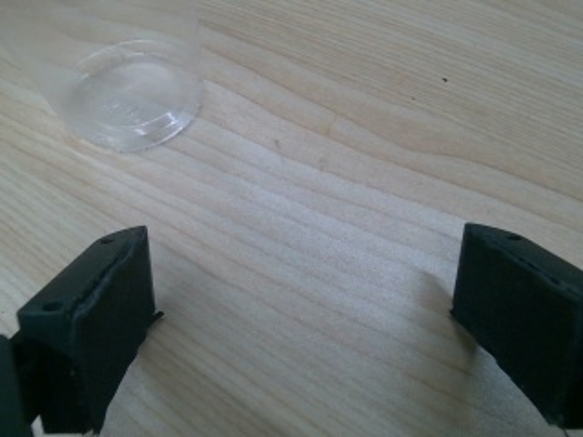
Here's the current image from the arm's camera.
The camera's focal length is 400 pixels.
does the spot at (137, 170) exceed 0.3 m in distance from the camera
No.
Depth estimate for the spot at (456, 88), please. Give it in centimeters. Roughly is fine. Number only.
14
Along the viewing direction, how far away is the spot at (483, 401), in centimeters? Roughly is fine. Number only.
9
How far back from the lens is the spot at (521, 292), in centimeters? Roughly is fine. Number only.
7
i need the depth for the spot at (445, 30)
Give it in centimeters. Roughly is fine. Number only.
16
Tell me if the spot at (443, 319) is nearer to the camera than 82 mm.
No.
